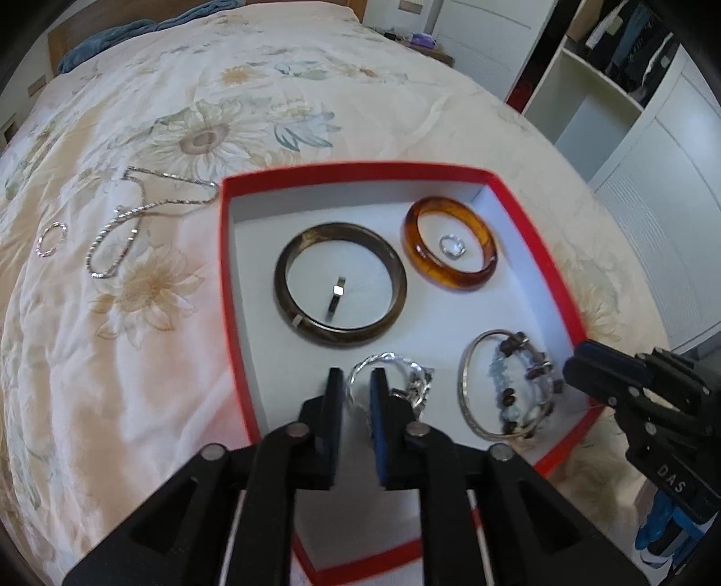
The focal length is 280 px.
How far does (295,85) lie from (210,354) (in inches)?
13.00

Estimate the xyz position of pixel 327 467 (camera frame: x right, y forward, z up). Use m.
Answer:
(-0.008, 0.068, -0.046)

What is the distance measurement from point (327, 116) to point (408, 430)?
27.8 cm

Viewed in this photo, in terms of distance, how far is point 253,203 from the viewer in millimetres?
153

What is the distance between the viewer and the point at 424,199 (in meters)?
0.19

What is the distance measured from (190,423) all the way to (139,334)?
0.06 m

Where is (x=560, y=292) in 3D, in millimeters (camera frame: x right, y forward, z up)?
(144, 159, 8)

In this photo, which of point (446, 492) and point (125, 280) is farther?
point (125, 280)

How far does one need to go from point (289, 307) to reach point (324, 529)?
4.59 inches

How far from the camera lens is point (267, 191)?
0.493 ft

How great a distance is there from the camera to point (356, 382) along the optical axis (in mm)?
138

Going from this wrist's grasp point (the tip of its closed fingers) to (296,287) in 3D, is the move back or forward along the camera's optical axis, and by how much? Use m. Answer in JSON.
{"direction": "forward", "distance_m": 0.021}

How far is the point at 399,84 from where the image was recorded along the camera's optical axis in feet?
1.02

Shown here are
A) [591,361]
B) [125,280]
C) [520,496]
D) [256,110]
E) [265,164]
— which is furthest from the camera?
[256,110]

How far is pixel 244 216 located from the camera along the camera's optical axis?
159mm

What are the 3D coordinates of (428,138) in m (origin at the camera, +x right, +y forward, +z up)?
(0.074, 0.244, 0.172)

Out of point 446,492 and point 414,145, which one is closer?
point 446,492

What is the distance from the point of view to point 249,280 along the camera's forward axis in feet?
0.48

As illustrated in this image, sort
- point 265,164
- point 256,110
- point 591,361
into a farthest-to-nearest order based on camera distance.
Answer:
point 256,110 → point 265,164 → point 591,361

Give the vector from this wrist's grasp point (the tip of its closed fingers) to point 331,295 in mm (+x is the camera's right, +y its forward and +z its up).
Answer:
(-14, 23, 39)

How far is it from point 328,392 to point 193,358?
82 millimetres

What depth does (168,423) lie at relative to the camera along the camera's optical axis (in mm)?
110

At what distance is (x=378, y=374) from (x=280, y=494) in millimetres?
71

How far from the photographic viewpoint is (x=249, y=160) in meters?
0.19

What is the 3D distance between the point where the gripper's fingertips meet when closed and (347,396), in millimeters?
13

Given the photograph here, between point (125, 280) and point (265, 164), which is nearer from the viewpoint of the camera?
point (125, 280)

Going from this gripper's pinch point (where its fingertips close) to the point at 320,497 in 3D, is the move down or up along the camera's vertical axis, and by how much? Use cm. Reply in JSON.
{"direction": "down", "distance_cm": 5.9}
